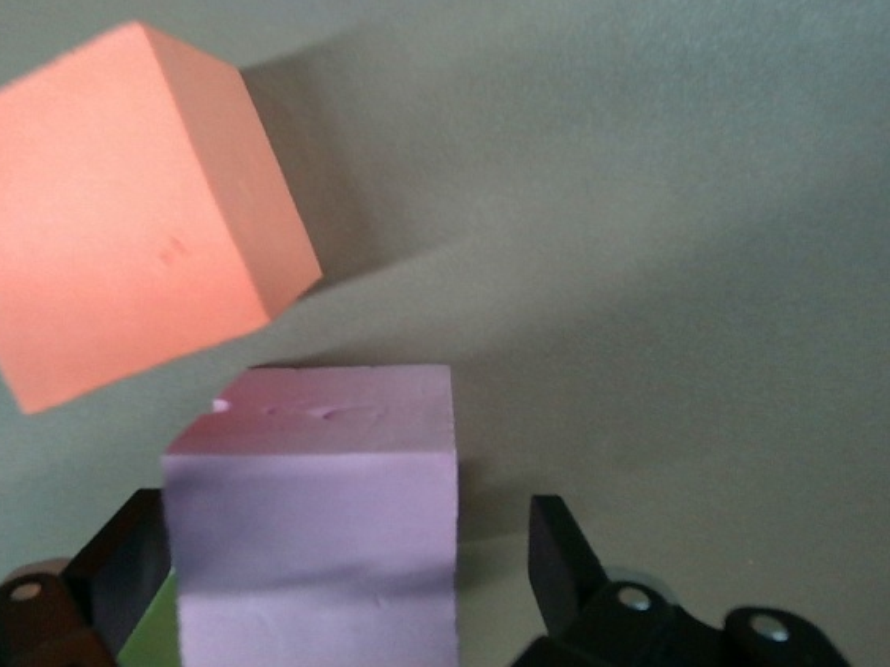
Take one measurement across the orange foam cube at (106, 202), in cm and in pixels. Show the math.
Real size ≈ 6.1 cm
Opposite edges: (40, 68), (182, 354)
Size in the image = √((182 − 40)² + (354 − 68)²) = 319 px
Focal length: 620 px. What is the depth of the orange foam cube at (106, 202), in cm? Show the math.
Depth = focal length × real size ÷ size in the image = 620 × 6.1 ÷ 319 = 11.9 cm
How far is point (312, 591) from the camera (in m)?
0.129
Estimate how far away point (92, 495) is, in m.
0.199
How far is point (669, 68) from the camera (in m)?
0.160
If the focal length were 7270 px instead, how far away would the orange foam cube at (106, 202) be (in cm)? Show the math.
Depth = focal length × real size ÷ size in the image = 7270 × 6.1 ÷ 319 = 139.0 cm
